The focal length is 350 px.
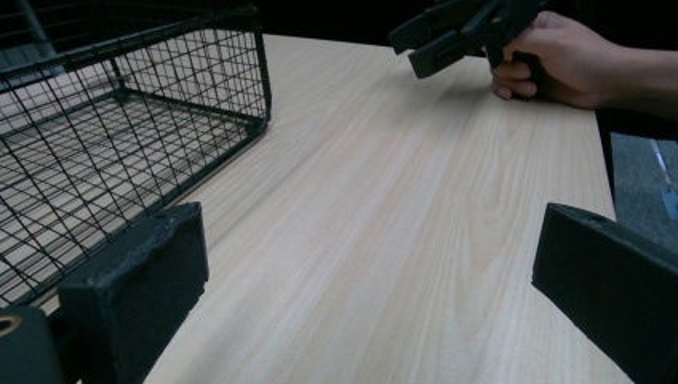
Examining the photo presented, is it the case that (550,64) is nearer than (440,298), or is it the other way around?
(440,298)

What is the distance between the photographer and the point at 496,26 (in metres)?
0.256

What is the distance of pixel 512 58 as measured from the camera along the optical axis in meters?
0.317

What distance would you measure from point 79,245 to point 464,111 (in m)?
0.315

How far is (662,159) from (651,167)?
9.5 centimetres

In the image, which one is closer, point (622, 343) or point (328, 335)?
point (622, 343)

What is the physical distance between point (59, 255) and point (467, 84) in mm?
384

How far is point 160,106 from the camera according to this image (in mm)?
354

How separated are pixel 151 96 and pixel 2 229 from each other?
0.655 feet

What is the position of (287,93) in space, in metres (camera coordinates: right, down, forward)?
(-0.057, -0.107, 0.378)

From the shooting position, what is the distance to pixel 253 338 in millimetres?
157

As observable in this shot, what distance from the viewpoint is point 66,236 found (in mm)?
208

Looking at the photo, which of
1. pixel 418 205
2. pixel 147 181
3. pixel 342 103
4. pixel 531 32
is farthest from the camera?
pixel 342 103

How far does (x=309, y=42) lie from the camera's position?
52.5 cm

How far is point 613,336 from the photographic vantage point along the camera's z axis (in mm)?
71

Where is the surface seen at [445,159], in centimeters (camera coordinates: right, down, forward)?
(8.1, -2.5, 26.5)

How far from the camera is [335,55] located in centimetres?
47.2
